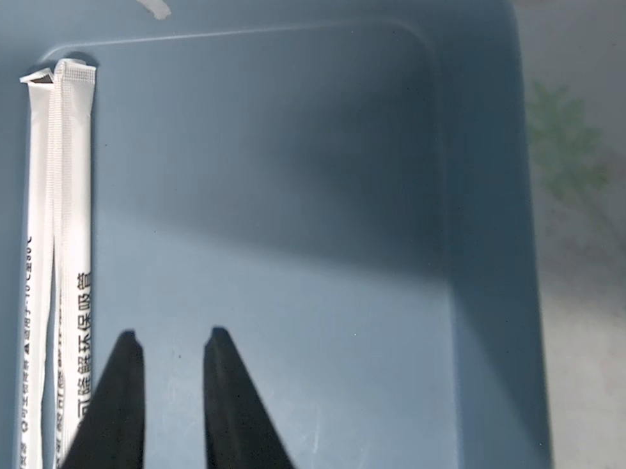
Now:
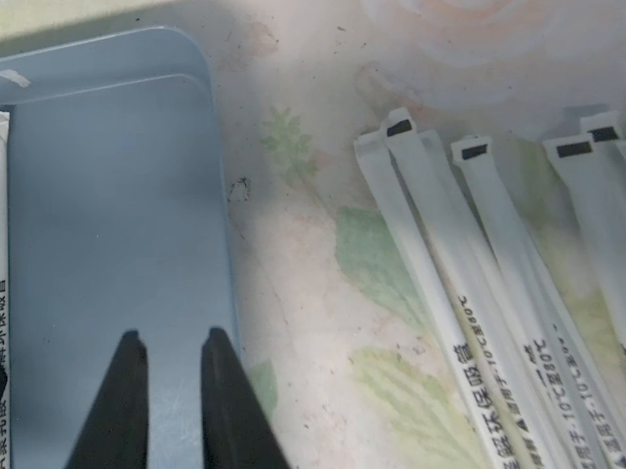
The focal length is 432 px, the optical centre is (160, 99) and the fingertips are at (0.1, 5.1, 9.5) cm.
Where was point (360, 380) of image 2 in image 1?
out of view
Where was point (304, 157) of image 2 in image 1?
[586, 161]
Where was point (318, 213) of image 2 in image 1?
[604, 243]
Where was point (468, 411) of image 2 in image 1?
out of view
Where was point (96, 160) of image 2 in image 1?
[254, 130]
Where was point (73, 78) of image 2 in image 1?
[233, 12]
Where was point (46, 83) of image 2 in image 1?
[190, 16]
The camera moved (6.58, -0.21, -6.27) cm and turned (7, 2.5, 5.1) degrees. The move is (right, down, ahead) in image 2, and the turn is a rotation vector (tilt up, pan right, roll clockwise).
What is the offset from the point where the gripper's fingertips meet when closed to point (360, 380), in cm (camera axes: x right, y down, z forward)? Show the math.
Same point in image 1: out of view, so can't triangulate
Depth by eye ≈ 18.2 cm
Right of the camera ≈ 8.4 cm
Down from the camera ≈ 11.0 cm
Offset = (right, down, depth) - fingertips = (8.4, 11.0, 18.2) - (0.1, 5.1, 9.5) = (8.3, 5.9, 8.7) cm
If I closed now, would that point be between the fingertips? no
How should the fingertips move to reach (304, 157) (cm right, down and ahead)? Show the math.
Same point in image 1: (586, 161)
Lens distortion: small
Corrected for the turn = (586, 161) rotated by (-7, -2.5, -5.1) degrees = (564, 175)
Parallax in x = 564 - 304 = 260 px
Pixels from centre = 564 - 160 = 404 px
Depth = (focal length · move right - pixels from centre · move ahead) / parallax = (432 · 6.58 - 404 · (-6.27)) / 260 = (2842.56 - (-2533.08)) / 260 = 5375.64 / 260 = 20.7 cm
Right of the camera ≈ 6.9 cm
Down from the camera ≈ 2.6 cm
Offset = (right, down, depth) - fingertips = (6.9, 2.6, 20.7) - (0.1, 5.1, 9.5) = (6.8, -2.5, 11.2) cm
If I closed now, would that point be between the fingertips? no
